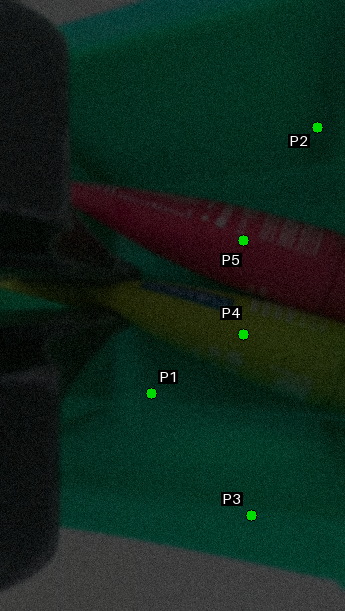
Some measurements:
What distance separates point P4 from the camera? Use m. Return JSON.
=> {"estimate_m": 0.107}
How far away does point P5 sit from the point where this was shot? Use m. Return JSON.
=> {"estimate_m": 0.111}
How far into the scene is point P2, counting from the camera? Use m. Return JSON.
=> {"estimate_m": 0.112}
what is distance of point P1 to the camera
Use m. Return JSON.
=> {"estimate_m": 0.146}
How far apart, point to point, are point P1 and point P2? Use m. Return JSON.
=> {"estimate_m": 0.119}
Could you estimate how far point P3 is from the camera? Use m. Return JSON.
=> {"estimate_m": 0.064}
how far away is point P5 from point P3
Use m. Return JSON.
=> {"estimate_m": 0.077}
